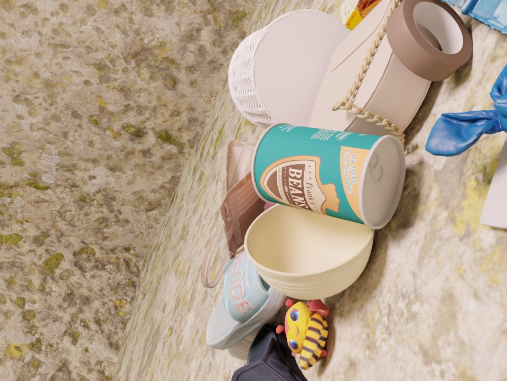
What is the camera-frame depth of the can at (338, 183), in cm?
54.9
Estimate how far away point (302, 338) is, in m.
0.575
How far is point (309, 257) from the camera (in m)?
0.535
